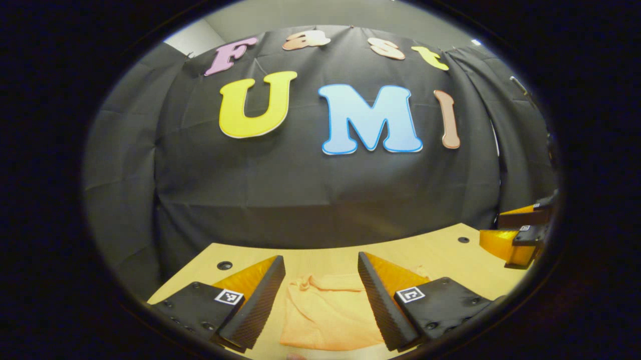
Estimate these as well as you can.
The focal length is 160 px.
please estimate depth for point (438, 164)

52.4 centimeters

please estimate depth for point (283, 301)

26.2 centimeters

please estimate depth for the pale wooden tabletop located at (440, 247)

40.1 centimeters

